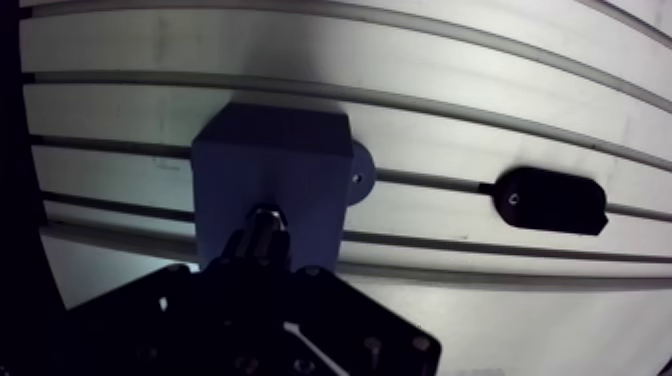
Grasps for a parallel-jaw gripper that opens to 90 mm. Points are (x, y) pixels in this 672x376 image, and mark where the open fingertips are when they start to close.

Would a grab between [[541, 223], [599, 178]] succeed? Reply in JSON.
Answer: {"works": false, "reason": "finger_hits_object"}

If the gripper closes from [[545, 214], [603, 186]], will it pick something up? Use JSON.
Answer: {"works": false, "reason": "finger_hits_object"}

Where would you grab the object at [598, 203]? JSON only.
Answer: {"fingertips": [[548, 240], [587, 157]]}

